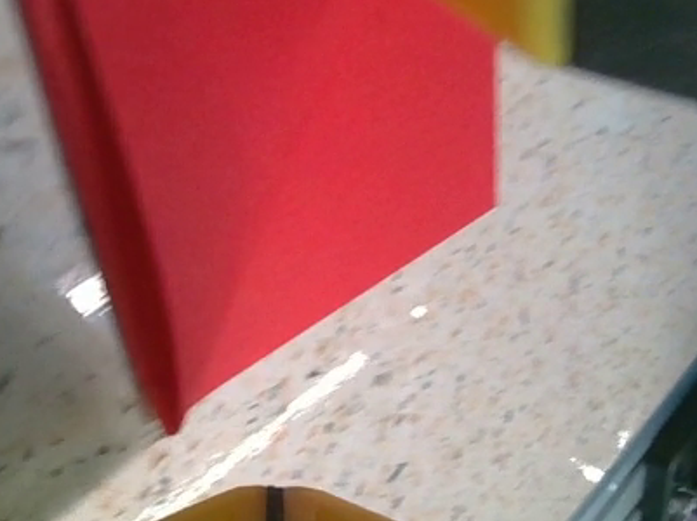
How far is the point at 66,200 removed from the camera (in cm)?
8.1

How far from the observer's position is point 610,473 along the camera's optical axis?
27.5 cm

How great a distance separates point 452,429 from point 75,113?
12.4 centimetres

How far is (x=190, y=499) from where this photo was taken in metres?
0.110

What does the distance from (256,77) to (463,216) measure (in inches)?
2.56

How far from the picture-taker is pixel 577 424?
0.764 feet

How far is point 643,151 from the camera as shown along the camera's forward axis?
0.687 feet

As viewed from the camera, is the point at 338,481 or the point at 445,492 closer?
the point at 338,481

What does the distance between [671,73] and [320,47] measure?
4.8 centimetres

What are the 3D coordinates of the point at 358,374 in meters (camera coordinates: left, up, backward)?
(-0.002, -0.023, -0.136)

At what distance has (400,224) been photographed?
5.23 inches

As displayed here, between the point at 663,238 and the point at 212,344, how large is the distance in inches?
7.43

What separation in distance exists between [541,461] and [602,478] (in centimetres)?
6.4

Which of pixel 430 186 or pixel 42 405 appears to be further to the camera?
pixel 430 186

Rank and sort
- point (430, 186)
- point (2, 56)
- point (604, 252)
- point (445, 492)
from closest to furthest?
point (2, 56)
point (430, 186)
point (445, 492)
point (604, 252)

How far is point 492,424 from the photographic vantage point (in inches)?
7.34

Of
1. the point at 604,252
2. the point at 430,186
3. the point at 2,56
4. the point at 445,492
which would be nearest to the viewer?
the point at 2,56

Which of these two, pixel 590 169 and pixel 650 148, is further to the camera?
pixel 650 148

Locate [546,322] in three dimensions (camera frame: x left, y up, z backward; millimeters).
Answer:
(-54, -17, -193)

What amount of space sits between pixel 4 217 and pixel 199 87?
3.1 cm

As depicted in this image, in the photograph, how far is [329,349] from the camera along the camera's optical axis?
5.00 inches

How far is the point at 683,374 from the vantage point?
0.312m

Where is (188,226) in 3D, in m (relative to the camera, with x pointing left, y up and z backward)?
(0.023, 0.005, -0.096)
